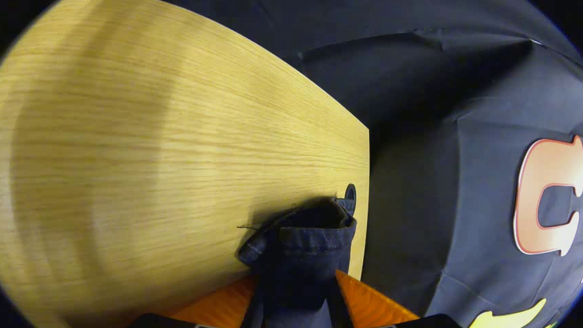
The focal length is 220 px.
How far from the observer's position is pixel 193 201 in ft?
0.315

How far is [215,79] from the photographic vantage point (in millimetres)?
108

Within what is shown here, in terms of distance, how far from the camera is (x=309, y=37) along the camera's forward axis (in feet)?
1.286

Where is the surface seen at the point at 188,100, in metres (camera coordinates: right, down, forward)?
(-0.050, -0.036, 0.095)

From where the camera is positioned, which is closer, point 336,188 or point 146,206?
point 146,206

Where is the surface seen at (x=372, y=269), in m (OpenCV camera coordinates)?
(0.171, 0.249, 0.387)

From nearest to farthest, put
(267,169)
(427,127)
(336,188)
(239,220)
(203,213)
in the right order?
1. (203,213)
2. (239,220)
3. (267,169)
4. (336,188)
5. (427,127)

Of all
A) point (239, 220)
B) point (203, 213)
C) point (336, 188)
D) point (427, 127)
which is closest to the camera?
point (203, 213)

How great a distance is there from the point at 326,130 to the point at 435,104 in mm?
282

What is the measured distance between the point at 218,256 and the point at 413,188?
0.370 m

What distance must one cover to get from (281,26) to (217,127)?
15.95 inches

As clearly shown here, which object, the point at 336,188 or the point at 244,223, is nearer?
the point at 244,223

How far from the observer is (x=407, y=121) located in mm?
384

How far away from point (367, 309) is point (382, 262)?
374mm

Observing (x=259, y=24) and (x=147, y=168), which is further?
(x=259, y=24)

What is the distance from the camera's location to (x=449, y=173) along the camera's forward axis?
0.320m

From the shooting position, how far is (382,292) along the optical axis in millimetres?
364

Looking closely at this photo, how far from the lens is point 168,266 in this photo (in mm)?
79

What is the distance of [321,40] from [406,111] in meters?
0.243

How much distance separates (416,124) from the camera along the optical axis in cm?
37.0

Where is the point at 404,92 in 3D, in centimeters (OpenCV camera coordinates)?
(23.0, -17.5, 39.1)

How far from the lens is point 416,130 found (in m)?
0.369

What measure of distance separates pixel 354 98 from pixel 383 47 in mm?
154
